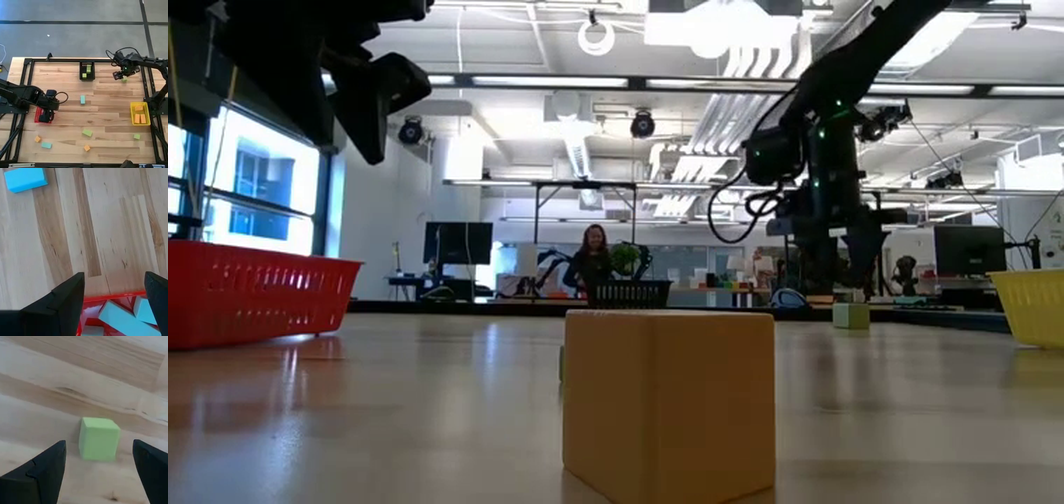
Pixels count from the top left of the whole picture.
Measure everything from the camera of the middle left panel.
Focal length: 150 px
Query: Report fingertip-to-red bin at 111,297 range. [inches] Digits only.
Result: 5.1
